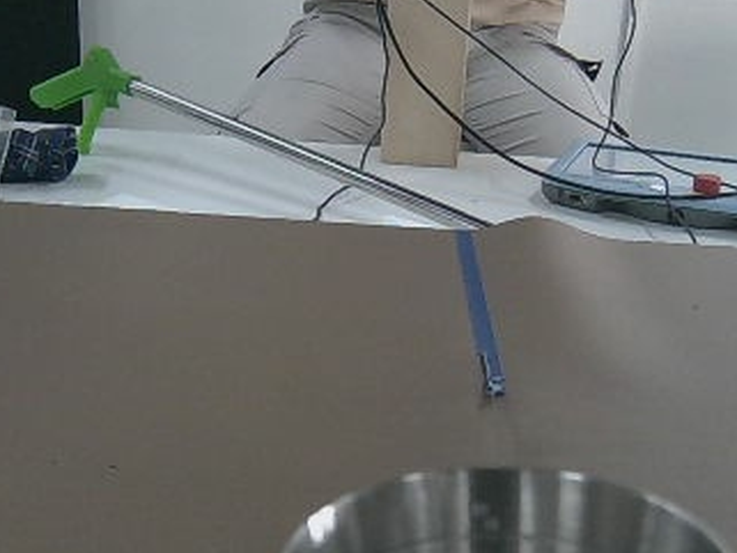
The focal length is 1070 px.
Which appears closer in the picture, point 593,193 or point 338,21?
point 593,193

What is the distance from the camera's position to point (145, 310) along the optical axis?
1.726ft

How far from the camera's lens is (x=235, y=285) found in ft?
1.847

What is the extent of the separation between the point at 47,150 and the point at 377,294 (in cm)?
65.0

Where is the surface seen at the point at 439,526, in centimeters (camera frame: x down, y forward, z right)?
(5.1, 21.5, 1.5)

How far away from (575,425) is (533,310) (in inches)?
5.10

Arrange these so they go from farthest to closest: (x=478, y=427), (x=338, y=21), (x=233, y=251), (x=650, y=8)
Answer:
(x=650, y=8) → (x=338, y=21) → (x=233, y=251) → (x=478, y=427)

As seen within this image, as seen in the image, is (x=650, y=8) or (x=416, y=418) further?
(x=650, y=8)

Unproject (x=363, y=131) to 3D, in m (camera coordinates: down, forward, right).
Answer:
(-0.206, 1.547, -0.006)

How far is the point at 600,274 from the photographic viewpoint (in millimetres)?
614

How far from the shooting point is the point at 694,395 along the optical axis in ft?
1.527

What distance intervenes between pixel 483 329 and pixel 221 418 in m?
0.157

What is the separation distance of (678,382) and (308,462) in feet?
0.607

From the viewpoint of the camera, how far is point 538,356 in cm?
49.5

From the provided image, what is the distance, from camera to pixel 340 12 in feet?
5.438

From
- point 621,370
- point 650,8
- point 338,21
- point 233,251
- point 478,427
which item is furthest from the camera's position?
point 650,8

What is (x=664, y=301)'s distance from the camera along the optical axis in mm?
574

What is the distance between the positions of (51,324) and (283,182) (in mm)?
684

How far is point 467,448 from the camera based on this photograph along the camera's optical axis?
408mm

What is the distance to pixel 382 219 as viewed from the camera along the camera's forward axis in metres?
1.053

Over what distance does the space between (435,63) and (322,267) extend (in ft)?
2.278

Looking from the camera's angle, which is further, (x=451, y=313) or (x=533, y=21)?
(x=533, y=21)

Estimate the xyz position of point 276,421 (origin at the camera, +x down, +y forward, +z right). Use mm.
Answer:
(58, 423, -36)
